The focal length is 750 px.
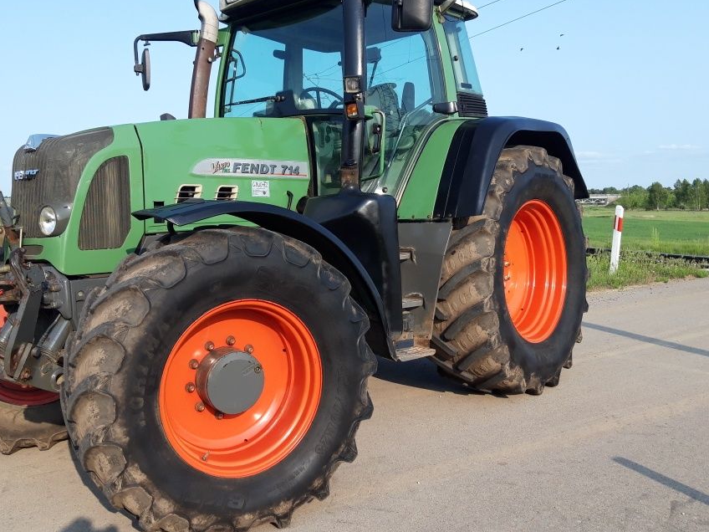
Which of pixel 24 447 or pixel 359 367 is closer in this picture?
pixel 359 367

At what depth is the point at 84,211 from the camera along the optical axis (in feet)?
11.6

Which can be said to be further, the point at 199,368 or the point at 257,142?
the point at 257,142

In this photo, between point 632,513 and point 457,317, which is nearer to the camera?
point 632,513

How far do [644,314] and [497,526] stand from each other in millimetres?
5579

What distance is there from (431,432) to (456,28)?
9.38ft

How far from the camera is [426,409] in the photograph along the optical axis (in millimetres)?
4797

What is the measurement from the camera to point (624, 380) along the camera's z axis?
17.9ft

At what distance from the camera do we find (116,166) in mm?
3573

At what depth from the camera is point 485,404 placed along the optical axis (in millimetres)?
4919

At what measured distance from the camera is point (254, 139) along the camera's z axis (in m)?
4.09

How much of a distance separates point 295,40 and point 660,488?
126 inches

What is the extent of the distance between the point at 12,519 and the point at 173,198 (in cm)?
162

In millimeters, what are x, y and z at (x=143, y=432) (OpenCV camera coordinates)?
(-814, 639, 2895)

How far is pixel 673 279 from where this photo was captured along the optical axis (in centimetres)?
1117

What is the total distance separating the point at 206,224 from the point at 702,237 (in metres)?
27.6

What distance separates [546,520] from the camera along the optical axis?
10.5ft

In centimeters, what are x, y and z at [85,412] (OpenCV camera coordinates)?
(-100, 54, 277)

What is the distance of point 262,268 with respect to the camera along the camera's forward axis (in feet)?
10.4

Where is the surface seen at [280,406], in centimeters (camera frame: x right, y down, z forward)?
(-35, 66, 355)

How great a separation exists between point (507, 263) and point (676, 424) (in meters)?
1.55
